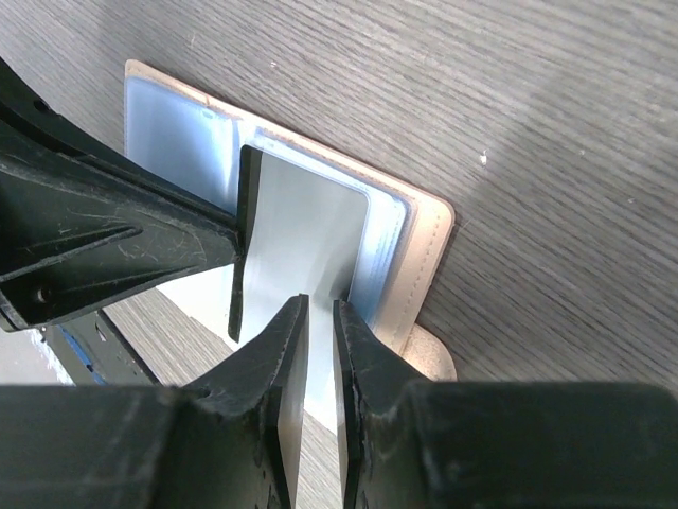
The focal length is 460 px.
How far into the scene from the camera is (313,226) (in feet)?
0.50

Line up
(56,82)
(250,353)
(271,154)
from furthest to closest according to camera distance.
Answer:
(56,82) > (271,154) > (250,353)

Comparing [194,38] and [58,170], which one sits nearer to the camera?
[58,170]

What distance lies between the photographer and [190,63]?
0.17 m

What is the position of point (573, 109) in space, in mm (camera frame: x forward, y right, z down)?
(102, 51, -32)

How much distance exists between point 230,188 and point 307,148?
0.131ft

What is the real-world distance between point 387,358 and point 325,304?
66 millimetres

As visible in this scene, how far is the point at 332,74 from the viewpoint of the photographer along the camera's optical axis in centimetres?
13.7

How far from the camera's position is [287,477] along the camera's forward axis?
0.309 ft

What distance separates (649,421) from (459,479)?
15 mm

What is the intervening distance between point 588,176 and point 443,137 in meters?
0.04

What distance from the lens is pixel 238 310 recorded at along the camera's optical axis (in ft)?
0.62

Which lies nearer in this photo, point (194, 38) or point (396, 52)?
point (396, 52)

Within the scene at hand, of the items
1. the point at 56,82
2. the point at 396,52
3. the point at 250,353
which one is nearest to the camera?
the point at 250,353

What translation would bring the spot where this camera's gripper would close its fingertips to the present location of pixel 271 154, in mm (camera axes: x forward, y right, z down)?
(6, -15, -51)

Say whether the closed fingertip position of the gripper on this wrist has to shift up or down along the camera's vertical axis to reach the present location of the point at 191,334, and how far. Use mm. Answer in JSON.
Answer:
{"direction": "down", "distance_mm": 24}

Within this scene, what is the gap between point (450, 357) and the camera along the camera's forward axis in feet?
0.45

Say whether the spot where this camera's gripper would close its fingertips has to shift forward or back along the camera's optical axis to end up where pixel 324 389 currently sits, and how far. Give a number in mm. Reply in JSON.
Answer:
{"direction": "forward", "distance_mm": 24}

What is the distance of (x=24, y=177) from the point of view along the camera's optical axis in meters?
0.13

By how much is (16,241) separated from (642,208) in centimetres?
18.4

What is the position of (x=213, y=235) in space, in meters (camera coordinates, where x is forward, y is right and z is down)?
(0.163, -0.045, -0.007)

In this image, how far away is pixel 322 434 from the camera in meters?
0.19

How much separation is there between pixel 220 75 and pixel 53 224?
78 mm

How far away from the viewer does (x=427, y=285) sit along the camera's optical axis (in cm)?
13.4

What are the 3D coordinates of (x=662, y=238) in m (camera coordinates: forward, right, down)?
(0.098, 0.068, -0.003)

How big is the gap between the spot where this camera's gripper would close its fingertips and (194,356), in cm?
11.7

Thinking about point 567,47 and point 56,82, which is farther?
point 56,82
